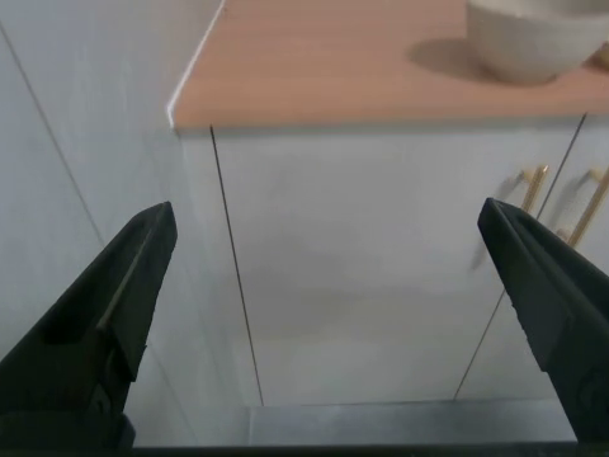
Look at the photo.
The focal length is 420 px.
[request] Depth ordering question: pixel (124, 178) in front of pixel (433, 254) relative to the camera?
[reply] yes
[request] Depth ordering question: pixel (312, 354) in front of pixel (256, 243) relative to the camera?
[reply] no
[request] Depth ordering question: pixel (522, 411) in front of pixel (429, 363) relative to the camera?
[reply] no
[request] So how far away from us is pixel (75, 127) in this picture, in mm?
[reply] roughly 215 millimeters
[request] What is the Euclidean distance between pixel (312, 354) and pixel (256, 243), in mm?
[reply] roughly 283 millimeters
